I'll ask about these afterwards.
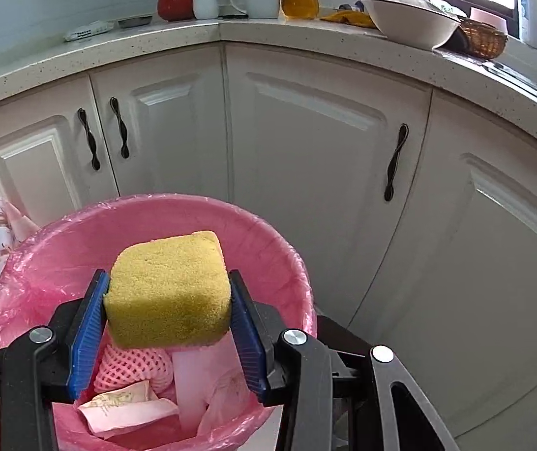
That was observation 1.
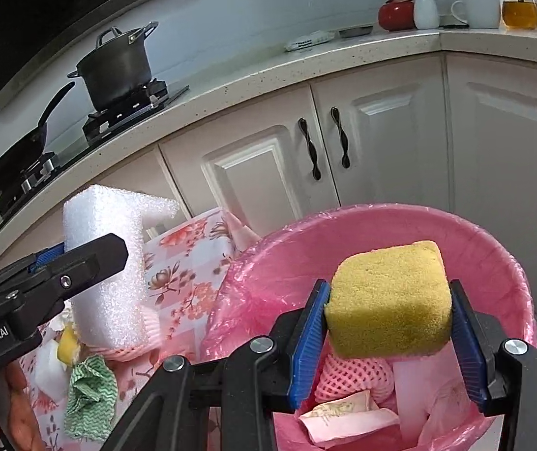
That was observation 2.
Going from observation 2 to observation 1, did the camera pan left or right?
right

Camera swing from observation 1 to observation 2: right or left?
left

